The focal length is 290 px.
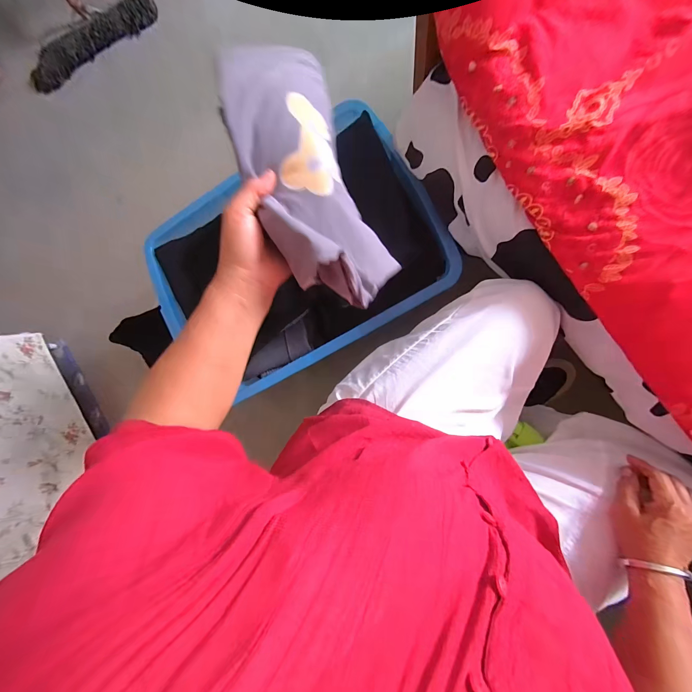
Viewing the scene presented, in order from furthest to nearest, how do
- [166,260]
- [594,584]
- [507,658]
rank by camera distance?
1. [166,260]
2. [594,584]
3. [507,658]

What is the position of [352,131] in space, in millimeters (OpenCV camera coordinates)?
(14, -431, 587)

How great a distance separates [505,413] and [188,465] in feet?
1.547

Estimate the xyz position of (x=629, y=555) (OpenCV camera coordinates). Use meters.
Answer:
(0.331, 0.245, 0.341)

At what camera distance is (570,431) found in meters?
0.485

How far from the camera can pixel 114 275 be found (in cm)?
118.6

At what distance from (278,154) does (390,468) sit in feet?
1.040

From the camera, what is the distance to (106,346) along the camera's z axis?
1173mm

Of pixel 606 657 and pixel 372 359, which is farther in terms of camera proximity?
pixel 372 359

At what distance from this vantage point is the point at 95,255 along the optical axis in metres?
1.156

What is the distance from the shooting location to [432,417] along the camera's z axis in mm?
411

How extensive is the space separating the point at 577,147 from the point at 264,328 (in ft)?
1.952

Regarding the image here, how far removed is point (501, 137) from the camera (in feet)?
1.211

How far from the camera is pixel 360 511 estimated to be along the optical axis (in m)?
0.203

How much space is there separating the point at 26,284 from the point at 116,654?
1477mm

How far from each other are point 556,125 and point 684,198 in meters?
0.165

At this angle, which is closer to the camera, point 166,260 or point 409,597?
point 409,597

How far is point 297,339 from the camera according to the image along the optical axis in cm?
65.3

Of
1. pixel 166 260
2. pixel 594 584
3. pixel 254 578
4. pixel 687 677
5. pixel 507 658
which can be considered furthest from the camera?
pixel 166 260

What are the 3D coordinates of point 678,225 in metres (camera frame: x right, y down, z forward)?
(0.374, -0.135, 0.329)

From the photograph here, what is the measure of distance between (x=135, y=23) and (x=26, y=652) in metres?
1.802

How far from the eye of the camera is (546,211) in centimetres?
37.5

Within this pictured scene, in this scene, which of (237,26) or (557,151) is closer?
(557,151)
